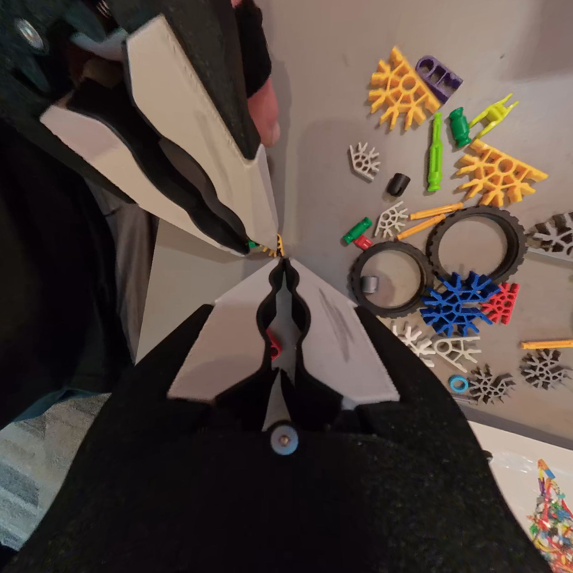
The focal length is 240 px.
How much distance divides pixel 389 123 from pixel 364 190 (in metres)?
0.036

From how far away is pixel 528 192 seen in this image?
0.388 ft

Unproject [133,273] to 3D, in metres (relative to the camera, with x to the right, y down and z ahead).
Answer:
(-0.185, -0.016, 0.291)

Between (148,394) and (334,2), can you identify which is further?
(334,2)

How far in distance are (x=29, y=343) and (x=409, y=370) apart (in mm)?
287

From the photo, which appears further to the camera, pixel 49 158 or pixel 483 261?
pixel 49 158

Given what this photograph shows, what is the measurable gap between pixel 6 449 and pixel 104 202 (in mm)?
2096

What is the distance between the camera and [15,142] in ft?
0.715

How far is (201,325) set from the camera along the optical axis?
0.086 meters

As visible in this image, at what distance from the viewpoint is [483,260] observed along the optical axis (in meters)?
0.131

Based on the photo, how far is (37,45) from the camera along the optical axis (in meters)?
0.064

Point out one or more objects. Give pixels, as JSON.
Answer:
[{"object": "green rod", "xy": [252, 244]}]

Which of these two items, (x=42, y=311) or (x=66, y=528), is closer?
(x=66, y=528)

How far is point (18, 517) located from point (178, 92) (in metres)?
2.591

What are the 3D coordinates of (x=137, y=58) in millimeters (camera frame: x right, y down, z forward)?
(-41, -63, 66)

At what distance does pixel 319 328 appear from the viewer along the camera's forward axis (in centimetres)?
8.6

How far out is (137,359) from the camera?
193mm

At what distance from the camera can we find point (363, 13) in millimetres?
126
